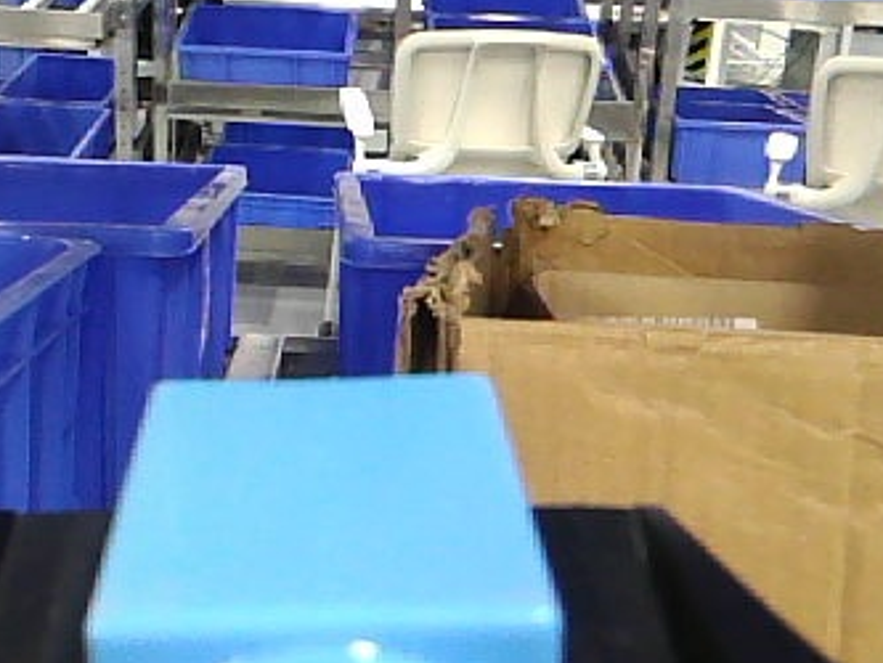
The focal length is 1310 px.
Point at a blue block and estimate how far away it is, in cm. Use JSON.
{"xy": [327, 637], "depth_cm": 8.2}
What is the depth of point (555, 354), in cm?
32.6
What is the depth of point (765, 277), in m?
0.604
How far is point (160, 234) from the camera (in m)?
0.692
